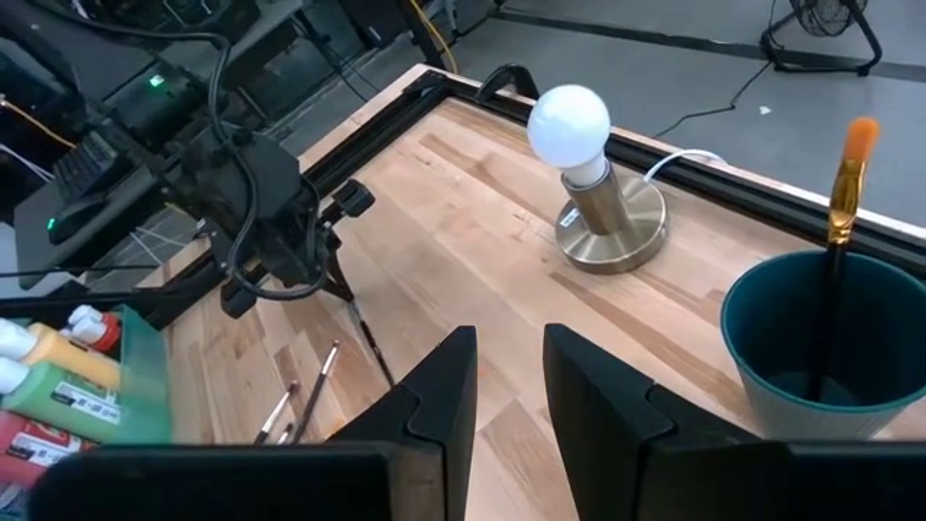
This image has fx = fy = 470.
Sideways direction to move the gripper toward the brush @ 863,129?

right

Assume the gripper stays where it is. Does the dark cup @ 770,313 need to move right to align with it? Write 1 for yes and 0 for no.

0

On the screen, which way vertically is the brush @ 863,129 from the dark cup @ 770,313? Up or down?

up

